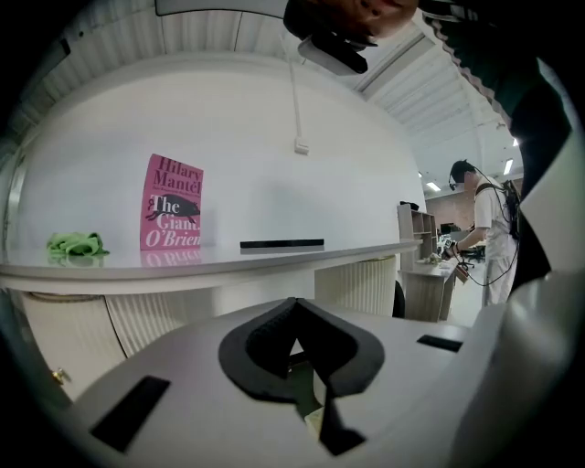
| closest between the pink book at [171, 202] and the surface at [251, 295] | The pink book at [171, 202]. |
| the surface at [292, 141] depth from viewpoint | 75 centimeters. |
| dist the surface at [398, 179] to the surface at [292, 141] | 117 centimeters. |
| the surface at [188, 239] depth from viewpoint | 32 centimeters. |
